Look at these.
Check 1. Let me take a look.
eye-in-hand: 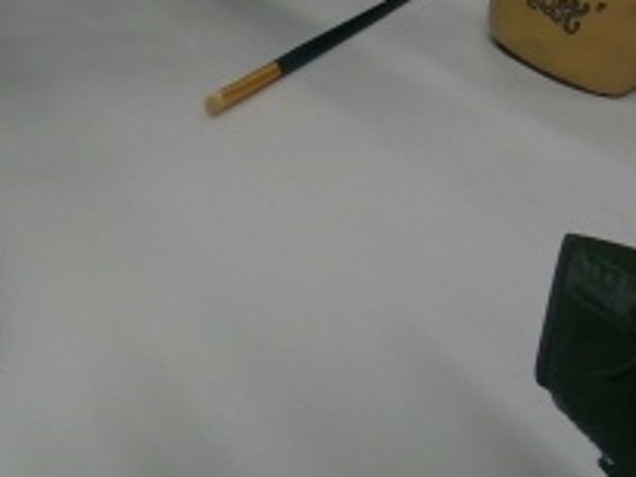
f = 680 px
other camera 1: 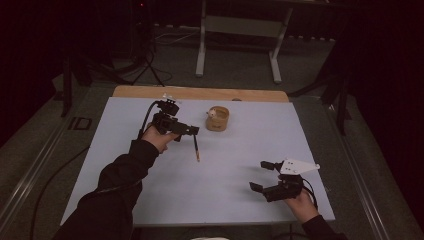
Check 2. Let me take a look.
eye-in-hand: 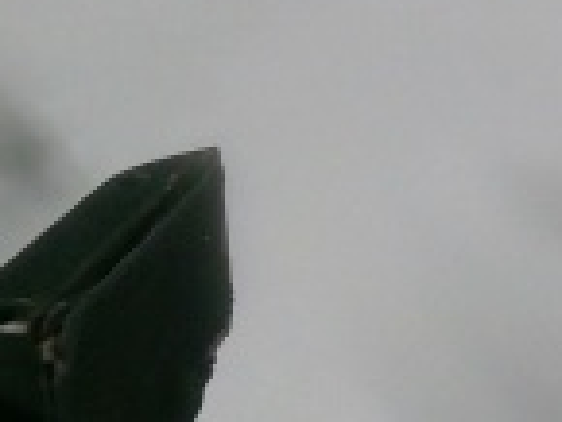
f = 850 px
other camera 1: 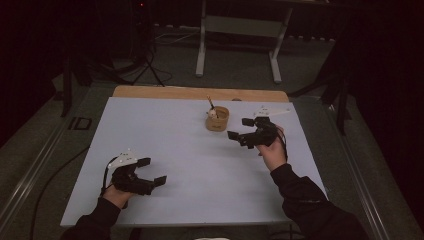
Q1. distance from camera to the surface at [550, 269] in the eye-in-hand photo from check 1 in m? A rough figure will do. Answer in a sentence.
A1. Measured from the camera, the surface at [550, 269] in the eye-in-hand photo from check 1 is 0.24 metres away.

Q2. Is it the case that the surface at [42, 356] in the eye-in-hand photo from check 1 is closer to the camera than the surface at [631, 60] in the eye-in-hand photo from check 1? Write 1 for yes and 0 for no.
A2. 1

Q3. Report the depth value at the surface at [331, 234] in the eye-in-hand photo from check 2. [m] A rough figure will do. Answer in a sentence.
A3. The z-distance from the camera to the surface at [331, 234] in the eye-in-hand photo from check 2 is 0.31 metres.

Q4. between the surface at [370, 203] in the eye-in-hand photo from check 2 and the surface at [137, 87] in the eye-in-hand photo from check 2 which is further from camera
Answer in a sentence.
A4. For the surface at [370, 203] in the eye-in-hand photo from check 2 versus the surface at [137, 87] in the eye-in-hand photo from check 2, the deeper object is the surface at [137, 87] in the eye-in-hand photo from check 2.

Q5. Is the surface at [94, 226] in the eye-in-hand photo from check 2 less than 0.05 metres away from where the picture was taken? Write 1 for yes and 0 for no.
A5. 0

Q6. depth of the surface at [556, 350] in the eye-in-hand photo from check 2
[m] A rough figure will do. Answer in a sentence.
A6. The z-distance from the camera to the surface at [556, 350] in the eye-in-hand photo from check 2 is 0.25 metres.

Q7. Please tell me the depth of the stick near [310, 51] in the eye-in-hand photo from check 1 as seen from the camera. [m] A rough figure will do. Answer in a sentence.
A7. Looking through the camera, the stick near [310, 51] in the eye-in-hand photo from check 1 is about 0.33 metres away.

